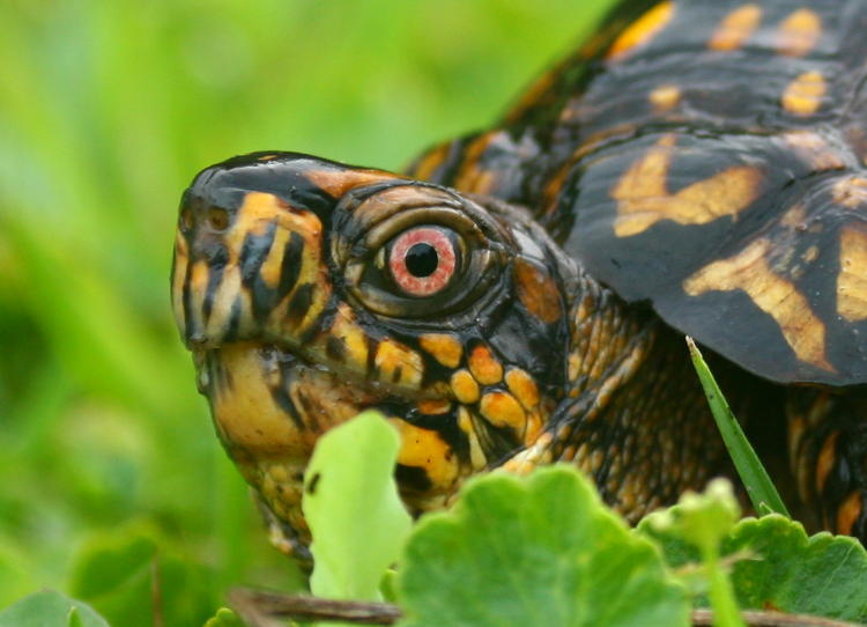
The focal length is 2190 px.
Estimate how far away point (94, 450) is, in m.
0.275
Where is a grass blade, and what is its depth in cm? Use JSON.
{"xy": [738, 442], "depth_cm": 18.6}
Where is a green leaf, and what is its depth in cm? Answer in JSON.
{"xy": [354, 509], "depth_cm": 16.3}
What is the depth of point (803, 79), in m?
0.222
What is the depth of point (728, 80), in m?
0.225
